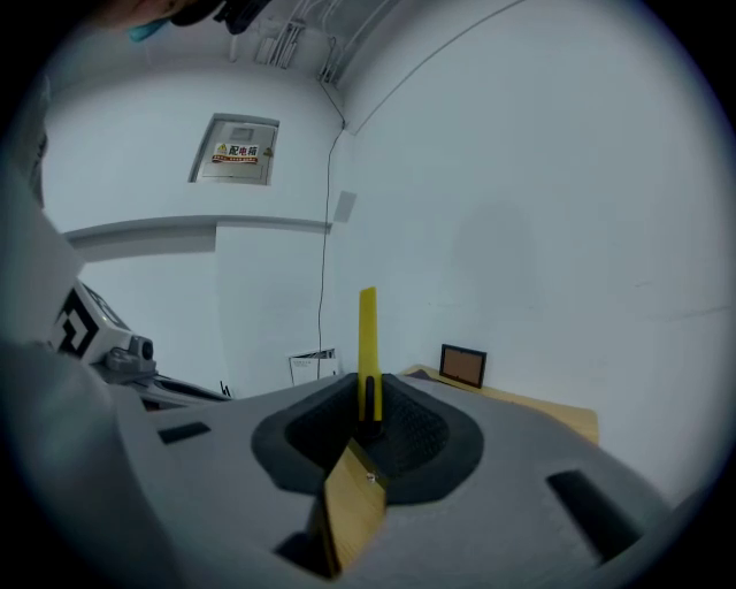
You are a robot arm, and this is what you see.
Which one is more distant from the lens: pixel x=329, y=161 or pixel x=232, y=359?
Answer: Pixel x=329, y=161
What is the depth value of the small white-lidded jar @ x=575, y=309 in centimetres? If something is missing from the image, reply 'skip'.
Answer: skip
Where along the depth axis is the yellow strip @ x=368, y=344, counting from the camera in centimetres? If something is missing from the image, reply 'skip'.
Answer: Around 11.6 cm
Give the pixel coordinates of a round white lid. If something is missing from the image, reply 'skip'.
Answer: skip
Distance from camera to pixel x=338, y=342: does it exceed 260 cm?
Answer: No
